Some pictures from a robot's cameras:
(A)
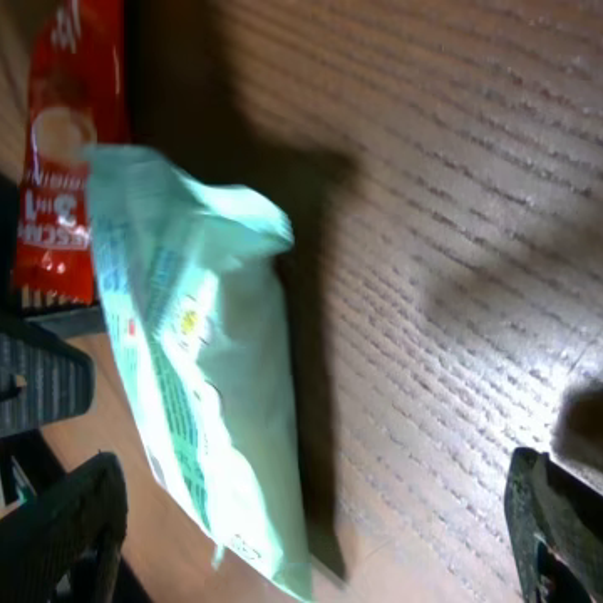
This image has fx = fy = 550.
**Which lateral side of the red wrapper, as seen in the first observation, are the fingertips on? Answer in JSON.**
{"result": "right"}

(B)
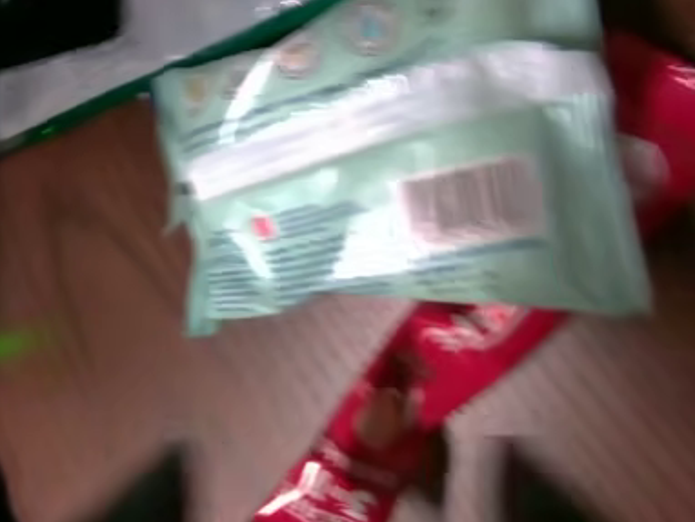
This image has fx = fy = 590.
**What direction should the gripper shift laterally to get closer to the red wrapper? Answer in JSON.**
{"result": "right"}

